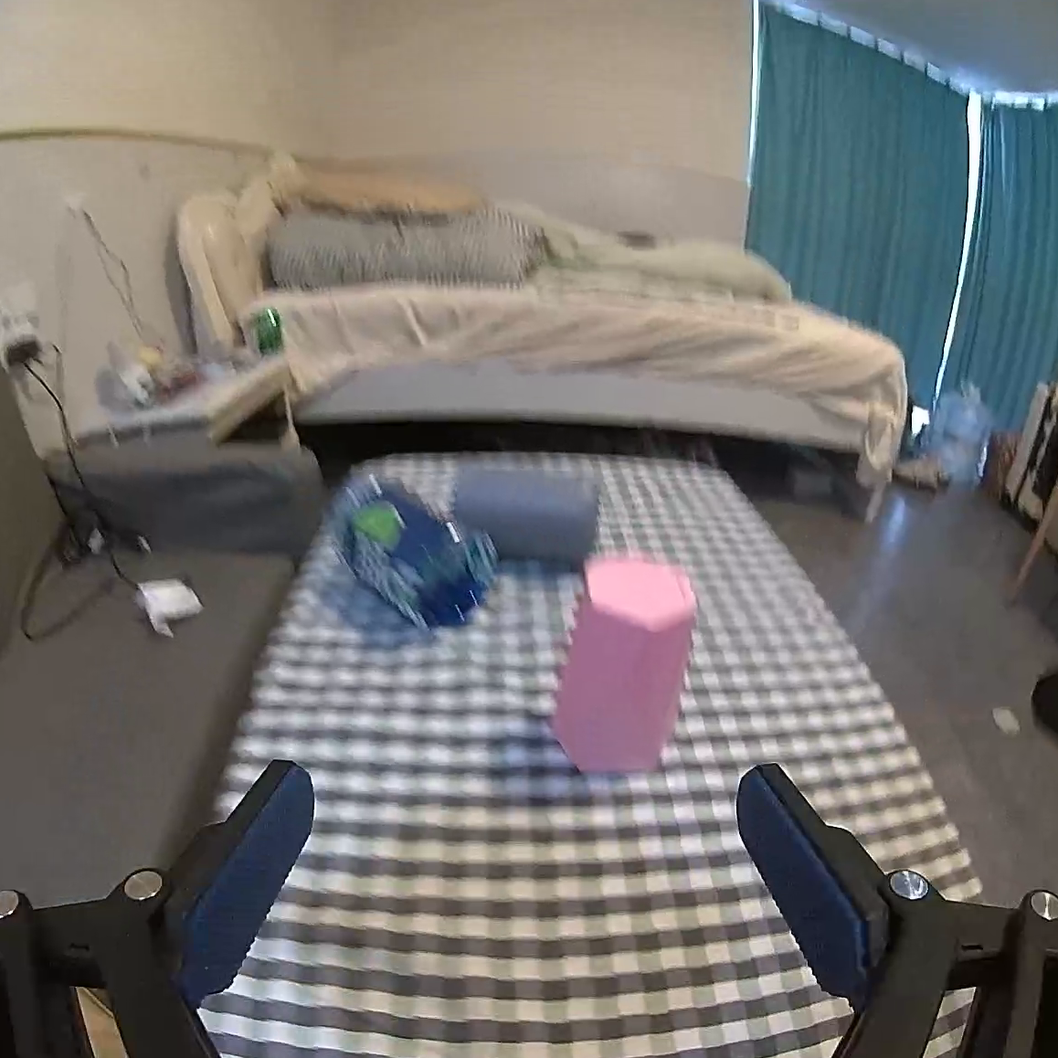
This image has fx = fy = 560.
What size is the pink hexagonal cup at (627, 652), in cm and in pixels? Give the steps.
Physical span ≈ 10.5 cm
Edges: (603, 770), (646, 561)
Span in the image = √((646 - 603)² + (770 - 561)²) = 213 px
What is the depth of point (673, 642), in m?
0.24
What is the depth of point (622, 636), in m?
0.23
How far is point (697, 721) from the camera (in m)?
0.30
